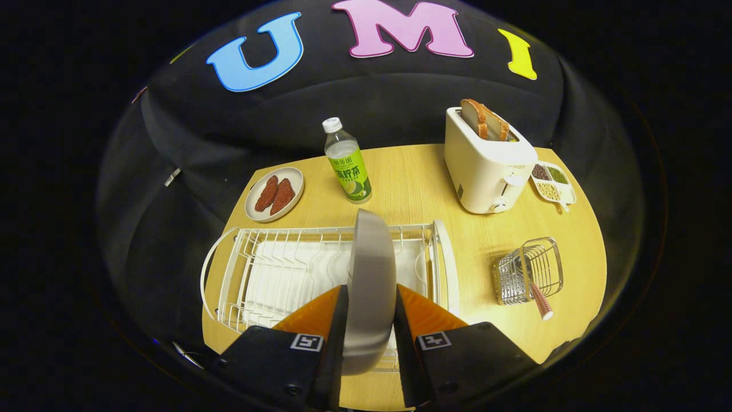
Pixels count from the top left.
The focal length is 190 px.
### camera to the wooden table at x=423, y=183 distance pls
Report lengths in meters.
about 0.411 m

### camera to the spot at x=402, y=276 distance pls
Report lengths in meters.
about 0.285 m

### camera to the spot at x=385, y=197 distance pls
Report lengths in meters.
about 0.406 m

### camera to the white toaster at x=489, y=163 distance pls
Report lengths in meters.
about 0.220 m

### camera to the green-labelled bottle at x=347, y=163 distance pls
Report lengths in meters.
about 0.303 m

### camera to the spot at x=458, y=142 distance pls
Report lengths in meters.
about 0.291 m

